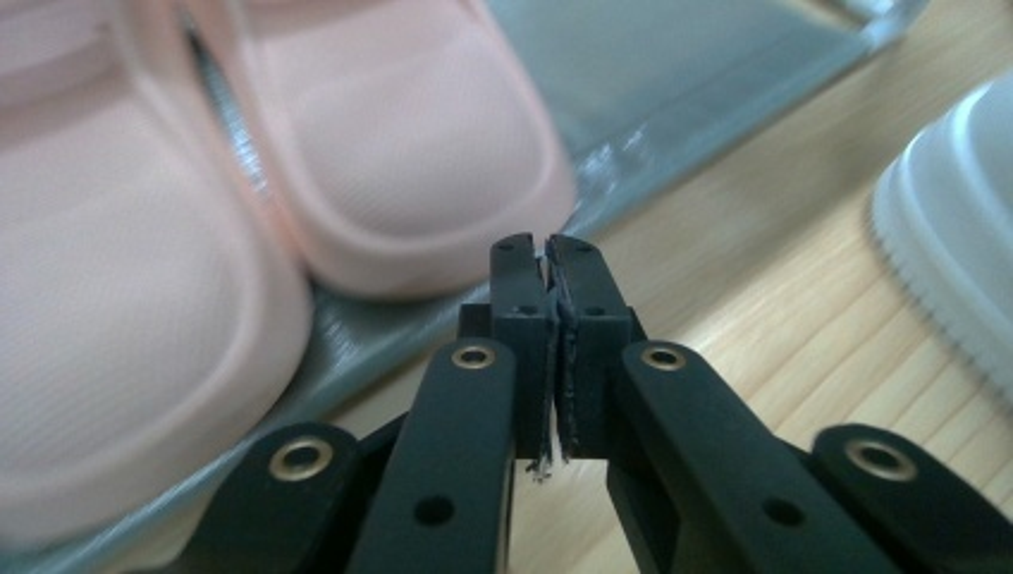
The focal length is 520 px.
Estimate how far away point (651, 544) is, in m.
0.07
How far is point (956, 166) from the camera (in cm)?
14.6
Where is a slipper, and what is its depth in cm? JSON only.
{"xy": [412, 156], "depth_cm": 14.4}
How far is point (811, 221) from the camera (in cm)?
18.0
